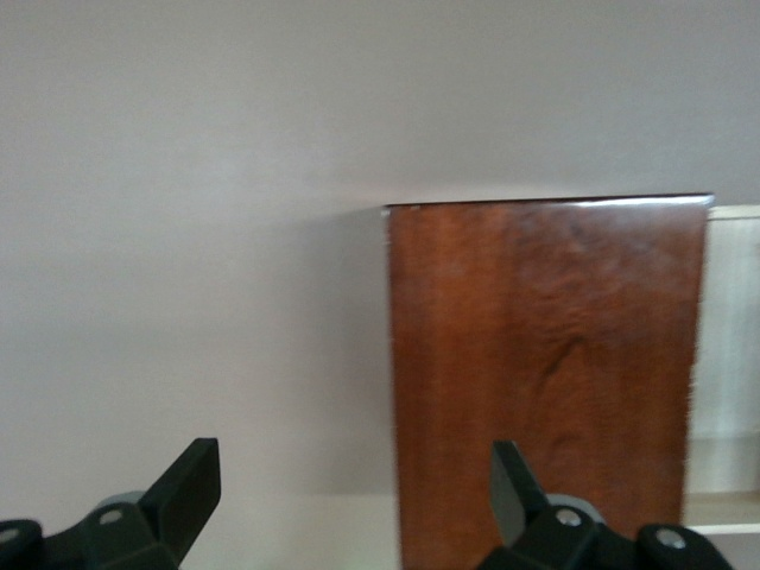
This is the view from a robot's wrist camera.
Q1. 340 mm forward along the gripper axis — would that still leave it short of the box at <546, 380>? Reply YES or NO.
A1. NO.

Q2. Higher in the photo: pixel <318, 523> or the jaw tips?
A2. The jaw tips.

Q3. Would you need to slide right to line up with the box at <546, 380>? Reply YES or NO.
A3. YES.

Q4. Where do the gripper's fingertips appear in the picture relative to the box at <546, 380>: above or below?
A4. Below.

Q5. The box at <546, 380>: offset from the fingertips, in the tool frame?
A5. 149 mm right, 35 mm down, 227 mm forward.

